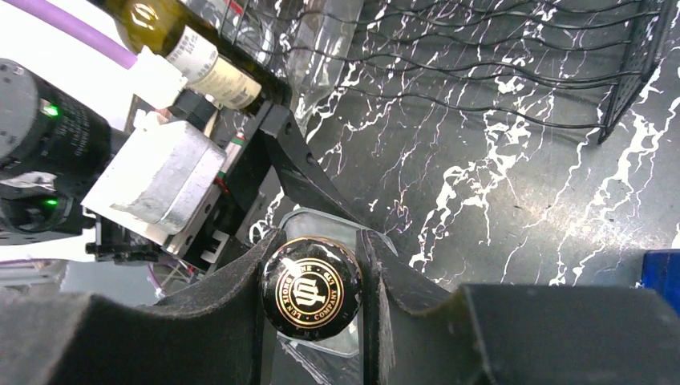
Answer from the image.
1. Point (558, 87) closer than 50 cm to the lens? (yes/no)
yes
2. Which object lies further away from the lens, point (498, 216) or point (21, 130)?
point (498, 216)
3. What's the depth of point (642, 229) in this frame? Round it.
31 cm
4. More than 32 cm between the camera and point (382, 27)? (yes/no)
yes
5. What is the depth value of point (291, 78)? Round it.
43 cm
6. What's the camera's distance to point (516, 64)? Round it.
37 cm
